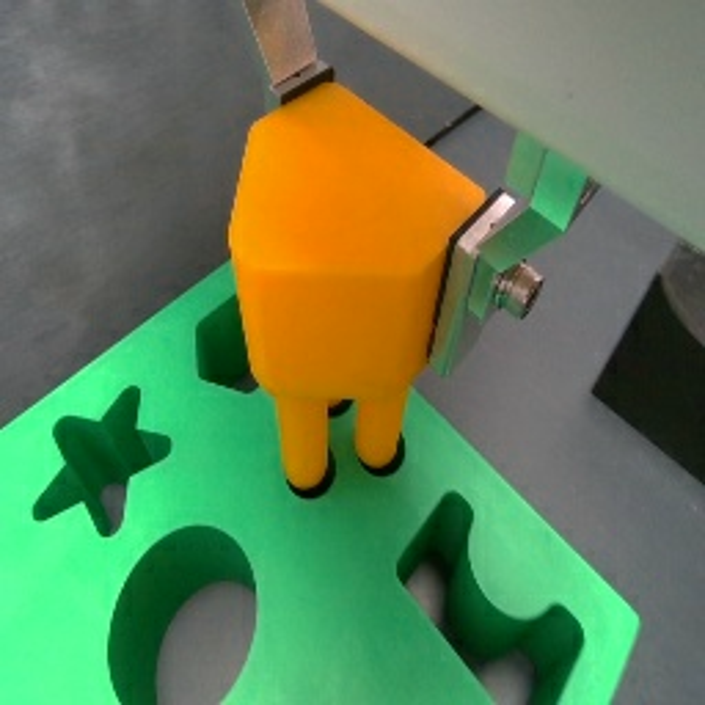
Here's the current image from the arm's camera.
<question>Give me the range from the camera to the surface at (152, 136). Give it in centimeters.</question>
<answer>27.8 cm</answer>
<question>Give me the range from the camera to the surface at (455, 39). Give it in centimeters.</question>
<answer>6.9 cm</answer>
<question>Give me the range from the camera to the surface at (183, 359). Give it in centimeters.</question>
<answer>21.5 cm</answer>
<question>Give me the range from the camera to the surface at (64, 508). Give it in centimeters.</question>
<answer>19.2 cm</answer>
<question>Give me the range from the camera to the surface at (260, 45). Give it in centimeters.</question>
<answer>12.2 cm</answer>
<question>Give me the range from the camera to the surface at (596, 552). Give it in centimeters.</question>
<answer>22.0 cm</answer>
